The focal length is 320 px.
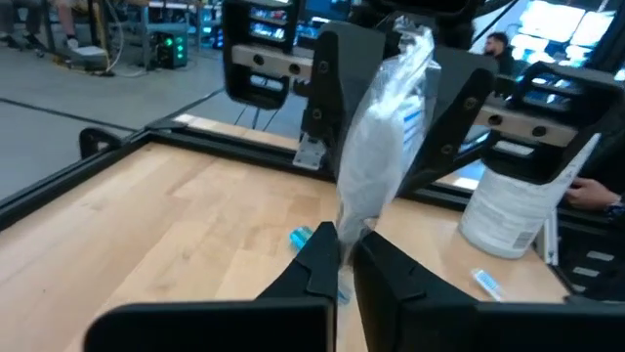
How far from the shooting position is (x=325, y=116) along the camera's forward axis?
15.6cm

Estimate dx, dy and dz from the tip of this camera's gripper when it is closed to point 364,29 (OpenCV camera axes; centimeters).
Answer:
(1.1, -8.1, 2.2)

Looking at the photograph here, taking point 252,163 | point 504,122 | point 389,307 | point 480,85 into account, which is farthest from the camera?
point 252,163

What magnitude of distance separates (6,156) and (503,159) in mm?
2547

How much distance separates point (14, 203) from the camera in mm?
359

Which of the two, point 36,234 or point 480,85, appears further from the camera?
point 36,234

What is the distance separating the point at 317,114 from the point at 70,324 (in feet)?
0.946

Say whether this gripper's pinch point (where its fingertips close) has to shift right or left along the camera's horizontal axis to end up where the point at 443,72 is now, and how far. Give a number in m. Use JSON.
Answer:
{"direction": "right", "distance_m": 0.043}

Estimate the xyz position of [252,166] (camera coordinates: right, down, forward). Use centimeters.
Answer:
(-11.6, -2.3, 58.9)

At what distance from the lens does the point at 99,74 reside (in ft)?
11.343

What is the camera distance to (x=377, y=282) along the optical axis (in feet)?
0.238

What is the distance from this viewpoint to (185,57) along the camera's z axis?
14.022ft

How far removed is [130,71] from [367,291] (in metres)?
4.455

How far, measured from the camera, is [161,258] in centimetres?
35.6

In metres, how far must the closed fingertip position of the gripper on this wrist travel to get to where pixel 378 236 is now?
0.018

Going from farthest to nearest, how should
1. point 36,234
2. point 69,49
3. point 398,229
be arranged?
point 69,49
point 398,229
point 36,234

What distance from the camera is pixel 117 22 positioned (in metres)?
3.686

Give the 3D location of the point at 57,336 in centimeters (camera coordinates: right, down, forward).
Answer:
(-21.4, 13.1, 26.0)

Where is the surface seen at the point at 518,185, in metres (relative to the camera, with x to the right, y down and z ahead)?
(0.286, 0.009, 0.443)

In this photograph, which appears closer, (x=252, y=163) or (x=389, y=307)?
(x=389, y=307)

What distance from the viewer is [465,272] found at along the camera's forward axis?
0.441 metres

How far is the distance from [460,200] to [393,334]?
0.594m

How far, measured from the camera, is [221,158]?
23.34 inches

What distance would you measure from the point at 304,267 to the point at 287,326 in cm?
3.8

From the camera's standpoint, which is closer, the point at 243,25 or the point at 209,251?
the point at 243,25

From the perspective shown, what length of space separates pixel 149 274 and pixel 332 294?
33.6 cm

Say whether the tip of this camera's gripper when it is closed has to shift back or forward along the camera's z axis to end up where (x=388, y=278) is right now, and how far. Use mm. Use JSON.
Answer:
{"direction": "back", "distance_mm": 42}
